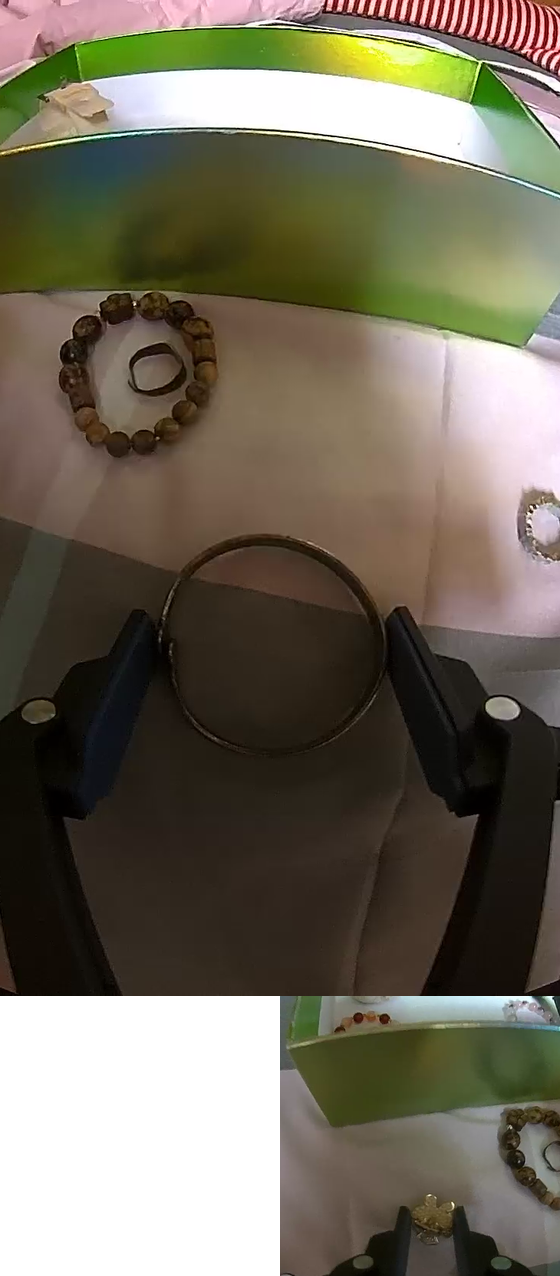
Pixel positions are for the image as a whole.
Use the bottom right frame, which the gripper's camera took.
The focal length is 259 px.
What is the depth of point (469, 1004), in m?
0.187
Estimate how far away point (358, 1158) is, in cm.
13.9
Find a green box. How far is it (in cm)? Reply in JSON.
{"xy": [472, 1079], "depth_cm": 12.3}
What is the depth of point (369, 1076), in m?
0.103
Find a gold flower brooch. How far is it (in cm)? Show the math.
Position in the image: (434, 1214)
Edge pixels: (428, 1244), (434, 1195)
Span in the image = √((434 − 428)² + (1244 − 1195)²) = 49 px
True span ≈ 2.6 cm
Depth = focal length × true span / span in the image = 259 × 2.6 / 49 = 13.7 cm
